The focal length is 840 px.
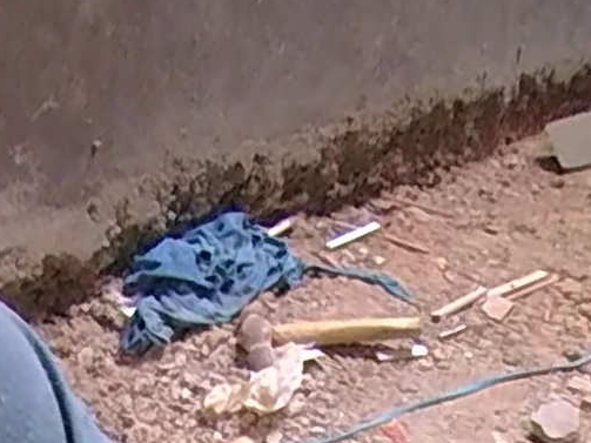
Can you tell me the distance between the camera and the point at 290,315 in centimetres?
125.7

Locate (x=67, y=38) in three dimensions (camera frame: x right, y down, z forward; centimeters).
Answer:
(-29.7, -23.9, 108.0)

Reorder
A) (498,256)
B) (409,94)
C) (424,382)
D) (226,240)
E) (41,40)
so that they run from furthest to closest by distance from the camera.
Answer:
1. (409,94)
2. (498,256)
3. (226,240)
4. (424,382)
5. (41,40)

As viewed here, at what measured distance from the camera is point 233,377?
3.525ft

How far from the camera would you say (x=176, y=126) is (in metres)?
1.24

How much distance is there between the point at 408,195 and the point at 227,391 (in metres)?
0.85

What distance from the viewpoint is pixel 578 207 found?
1862 millimetres

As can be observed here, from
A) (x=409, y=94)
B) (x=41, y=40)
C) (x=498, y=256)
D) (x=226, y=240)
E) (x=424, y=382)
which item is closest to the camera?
(x=41, y=40)

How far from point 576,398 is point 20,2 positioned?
2.933ft

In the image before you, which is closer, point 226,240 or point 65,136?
point 65,136

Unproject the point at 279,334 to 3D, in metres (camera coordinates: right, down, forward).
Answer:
(-0.022, 0.153, 1.141)

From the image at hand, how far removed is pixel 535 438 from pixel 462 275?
0.46m

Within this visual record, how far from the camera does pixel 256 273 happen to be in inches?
49.85

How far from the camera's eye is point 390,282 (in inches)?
53.97

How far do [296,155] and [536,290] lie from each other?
0.48 m

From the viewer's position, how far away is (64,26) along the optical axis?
1.07 metres

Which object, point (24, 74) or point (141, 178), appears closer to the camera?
point (24, 74)

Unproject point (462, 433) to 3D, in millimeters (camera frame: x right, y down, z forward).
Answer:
(206, 261, 1052)

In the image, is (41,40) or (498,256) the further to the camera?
(498,256)

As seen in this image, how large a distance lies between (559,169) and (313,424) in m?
1.40

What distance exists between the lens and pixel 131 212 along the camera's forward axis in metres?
1.20

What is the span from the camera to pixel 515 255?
1573mm

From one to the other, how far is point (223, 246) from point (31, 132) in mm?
337
